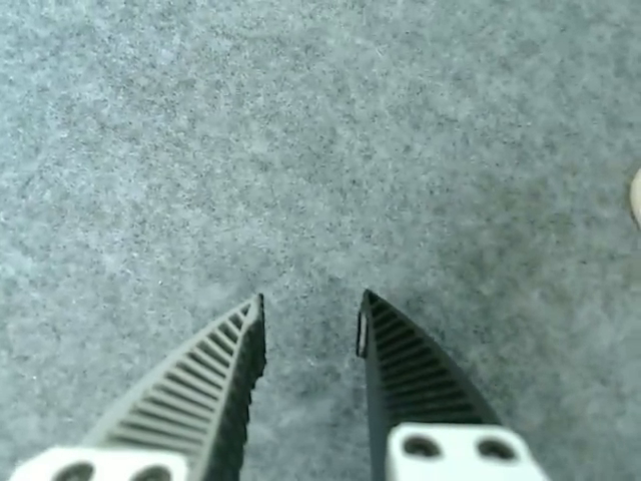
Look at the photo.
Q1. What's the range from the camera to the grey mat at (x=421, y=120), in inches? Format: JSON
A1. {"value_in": 6.1}

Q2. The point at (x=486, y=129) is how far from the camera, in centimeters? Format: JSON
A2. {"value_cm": 15.6}

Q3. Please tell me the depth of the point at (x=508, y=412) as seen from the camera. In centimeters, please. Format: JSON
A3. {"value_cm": 15.1}

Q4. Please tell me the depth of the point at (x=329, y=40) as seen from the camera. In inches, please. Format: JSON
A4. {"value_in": 6.2}

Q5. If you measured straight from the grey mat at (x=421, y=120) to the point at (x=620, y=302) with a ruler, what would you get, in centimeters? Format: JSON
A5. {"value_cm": 9.1}

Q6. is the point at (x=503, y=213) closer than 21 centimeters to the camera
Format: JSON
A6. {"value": true}

